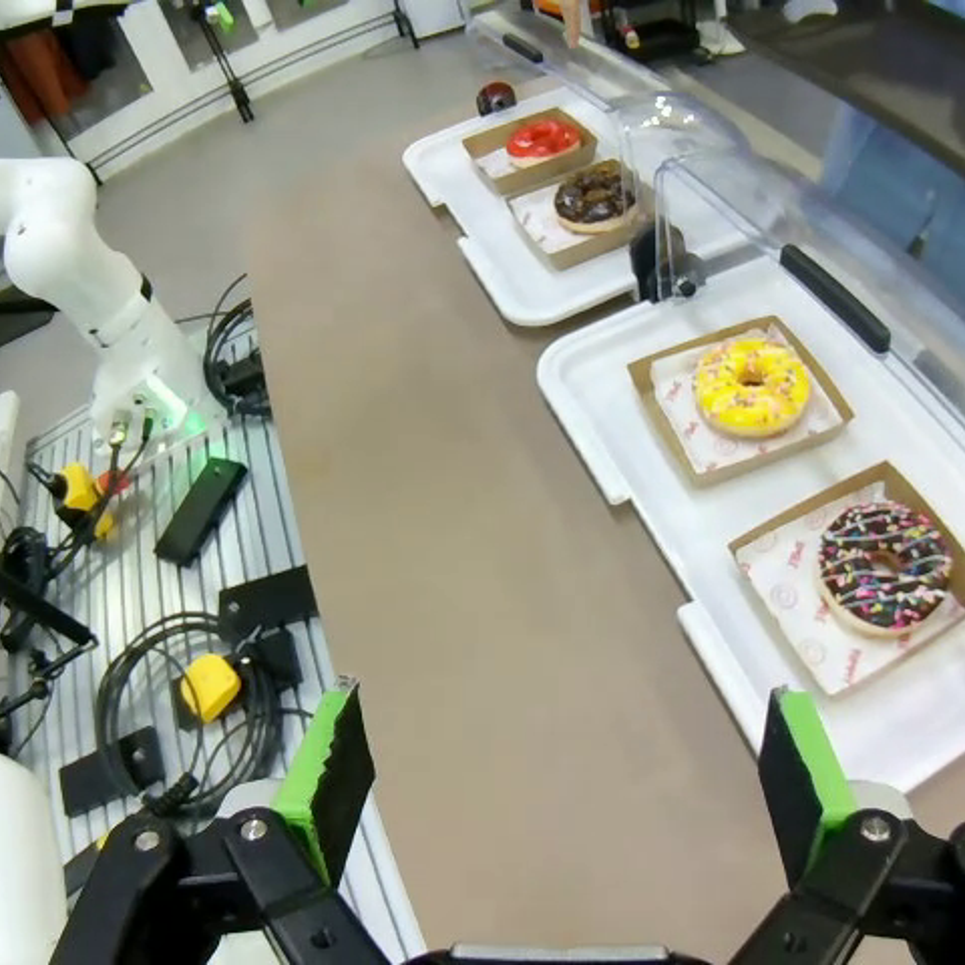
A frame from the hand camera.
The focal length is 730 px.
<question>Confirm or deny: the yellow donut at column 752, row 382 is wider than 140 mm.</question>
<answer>no</answer>
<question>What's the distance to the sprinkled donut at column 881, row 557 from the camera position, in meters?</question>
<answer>0.44 m</answer>
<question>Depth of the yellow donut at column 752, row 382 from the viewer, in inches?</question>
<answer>22 in</answer>
